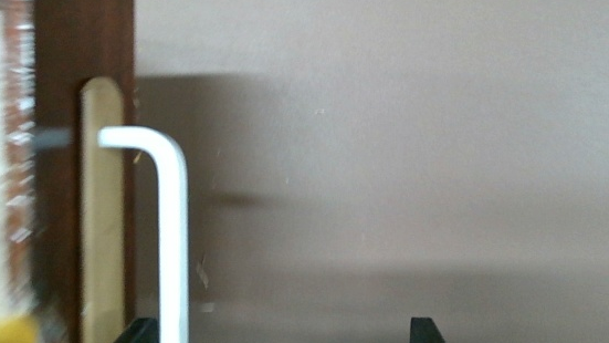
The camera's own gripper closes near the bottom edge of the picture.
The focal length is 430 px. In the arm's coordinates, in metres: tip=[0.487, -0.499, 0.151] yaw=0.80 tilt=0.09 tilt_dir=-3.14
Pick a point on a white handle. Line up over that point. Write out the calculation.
White handle: pixel (165, 151)
Spot straight below the gripper: (311, 244)
Error right in the image ≈ -0.047 m
Error up in the image ≈ 0.069 m
Image right, in the arm's axes = (cos(yaw), sin(yaw)) = (cos(0.80), sin(0.80)) = (0.697, 0.717)
Image up, in the arm's axes = (-sin(yaw), cos(yaw)) = (-0.717, 0.697)
Move = error right × image right + error up × image up = -0.047 × (0.697, 0.717) + 0.069 × (-0.717, 0.697) = (-0.082, 0.014) m
Target = tip + move = (0.487, -0.499) + (-0.082, 0.014) = (0.405, -0.485) m
Length of the move = √((-0.082)² + 0.014²) = 0.083 m
Lined up to begin with (within 0.02 m)? 0.083 ≥ 0.02, so no
